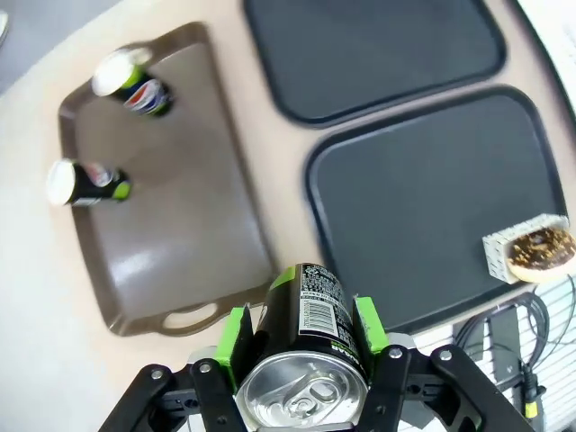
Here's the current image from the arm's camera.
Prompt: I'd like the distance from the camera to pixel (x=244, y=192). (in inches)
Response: 16 in

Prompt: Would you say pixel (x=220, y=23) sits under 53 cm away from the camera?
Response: yep

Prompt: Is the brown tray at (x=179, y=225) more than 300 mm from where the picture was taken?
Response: yep

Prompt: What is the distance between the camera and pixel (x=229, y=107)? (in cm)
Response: 40 cm

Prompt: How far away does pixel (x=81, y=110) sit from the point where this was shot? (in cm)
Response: 44 cm

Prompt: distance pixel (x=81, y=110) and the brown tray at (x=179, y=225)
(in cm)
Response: 27 cm

